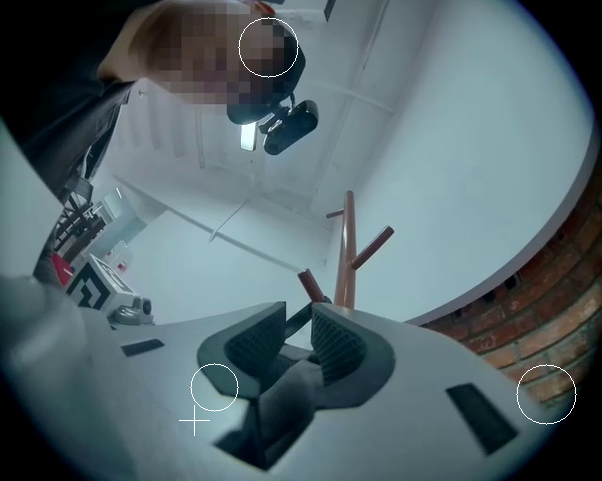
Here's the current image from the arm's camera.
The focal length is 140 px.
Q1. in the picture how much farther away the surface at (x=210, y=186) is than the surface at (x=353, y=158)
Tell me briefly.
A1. 0.67 m farther.

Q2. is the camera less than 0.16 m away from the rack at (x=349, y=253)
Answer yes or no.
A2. No.

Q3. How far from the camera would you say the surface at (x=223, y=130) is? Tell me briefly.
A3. It's 1.94 m away.

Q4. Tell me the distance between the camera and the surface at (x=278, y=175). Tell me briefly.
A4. About 2.07 m from the camera.

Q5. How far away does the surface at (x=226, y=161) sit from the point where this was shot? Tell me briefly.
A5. Close to 2.37 m.

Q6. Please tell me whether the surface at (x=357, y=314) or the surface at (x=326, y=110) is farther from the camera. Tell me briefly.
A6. The farther one is the surface at (x=326, y=110).

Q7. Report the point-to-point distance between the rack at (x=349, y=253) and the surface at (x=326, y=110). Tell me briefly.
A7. approx 1.82 m

